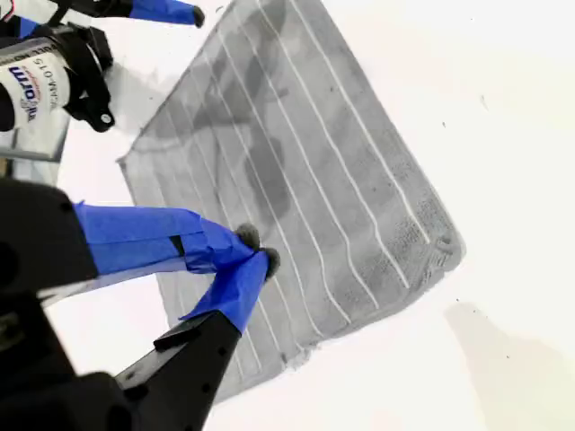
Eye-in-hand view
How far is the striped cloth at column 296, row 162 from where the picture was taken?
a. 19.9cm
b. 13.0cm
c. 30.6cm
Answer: c
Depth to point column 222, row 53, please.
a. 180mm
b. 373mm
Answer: b
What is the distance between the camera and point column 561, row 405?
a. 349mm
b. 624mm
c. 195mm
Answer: c
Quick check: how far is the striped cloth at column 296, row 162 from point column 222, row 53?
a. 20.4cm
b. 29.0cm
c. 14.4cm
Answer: c
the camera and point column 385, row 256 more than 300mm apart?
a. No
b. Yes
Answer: a
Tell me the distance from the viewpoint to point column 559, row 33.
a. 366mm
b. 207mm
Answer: b
